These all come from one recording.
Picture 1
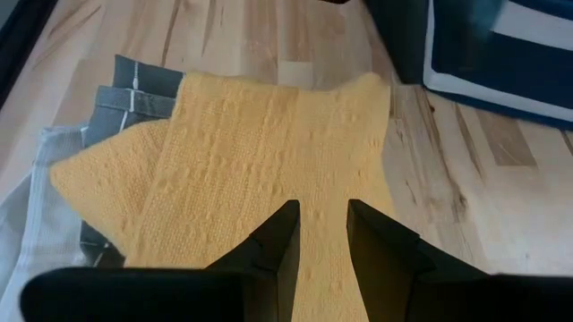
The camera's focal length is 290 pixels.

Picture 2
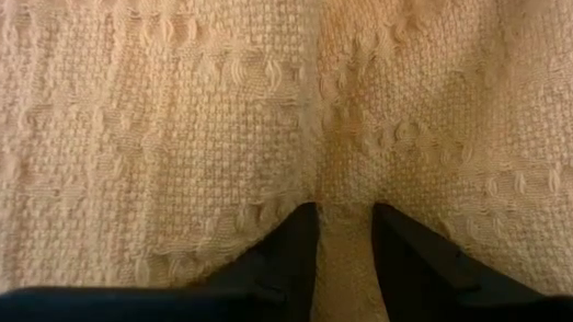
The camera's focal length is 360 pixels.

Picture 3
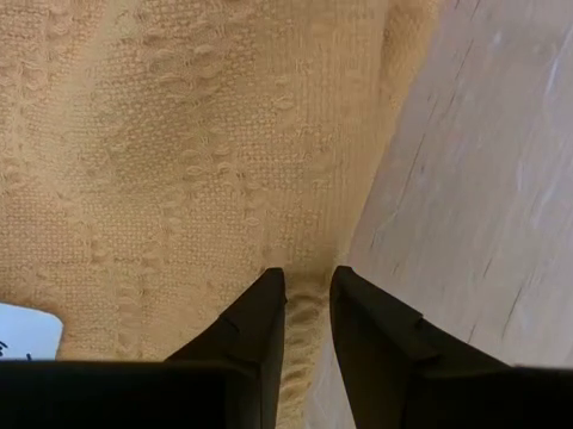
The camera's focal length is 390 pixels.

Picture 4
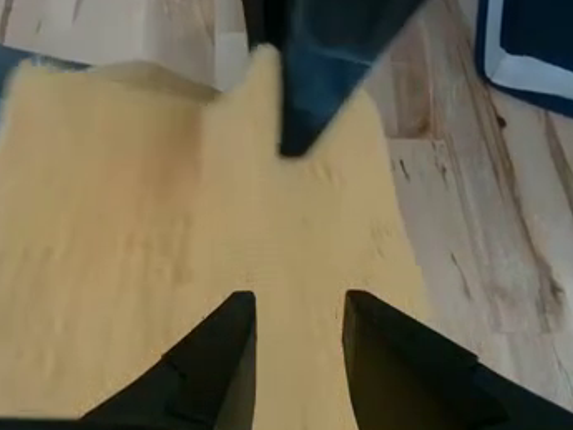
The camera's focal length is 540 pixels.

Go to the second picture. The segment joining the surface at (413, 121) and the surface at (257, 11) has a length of 2.1 inches.
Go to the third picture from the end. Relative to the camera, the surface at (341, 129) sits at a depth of 4.1 inches.
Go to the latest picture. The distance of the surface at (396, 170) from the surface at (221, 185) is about 5.0 inches.
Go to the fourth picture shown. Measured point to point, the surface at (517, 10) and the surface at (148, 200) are 8.6 inches apart.
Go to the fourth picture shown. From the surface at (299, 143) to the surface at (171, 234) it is 2.4 inches.
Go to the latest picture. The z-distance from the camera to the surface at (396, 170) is 12.1 inches.
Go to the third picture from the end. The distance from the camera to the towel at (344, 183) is 4.1 inches.
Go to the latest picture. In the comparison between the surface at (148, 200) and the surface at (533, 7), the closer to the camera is the surface at (148, 200).
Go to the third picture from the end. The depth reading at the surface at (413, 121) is 4.1 inches.
